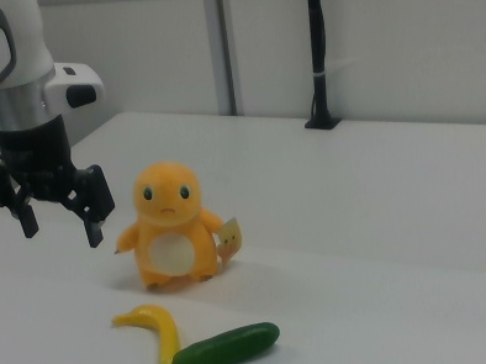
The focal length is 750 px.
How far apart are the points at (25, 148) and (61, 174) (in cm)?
5.4
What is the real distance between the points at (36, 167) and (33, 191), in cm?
6.2
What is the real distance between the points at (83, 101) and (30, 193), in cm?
13.8
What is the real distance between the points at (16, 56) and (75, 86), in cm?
7.4
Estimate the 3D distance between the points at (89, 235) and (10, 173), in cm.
11.5
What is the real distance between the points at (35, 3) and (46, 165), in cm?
16.8
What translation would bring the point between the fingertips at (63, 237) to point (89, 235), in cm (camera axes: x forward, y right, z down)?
-3.6, 3.8, -0.1
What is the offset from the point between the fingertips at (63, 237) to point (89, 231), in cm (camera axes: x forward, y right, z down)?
-4.0, 3.9, -0.5
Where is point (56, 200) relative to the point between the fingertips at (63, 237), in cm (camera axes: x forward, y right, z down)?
-5.3, 0.2, -4.0
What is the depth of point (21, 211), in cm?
90.8
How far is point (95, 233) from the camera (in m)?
0.886
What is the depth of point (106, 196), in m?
0.861
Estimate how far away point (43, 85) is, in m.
0.770
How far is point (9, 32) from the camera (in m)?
0.709
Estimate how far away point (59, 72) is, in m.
0.795
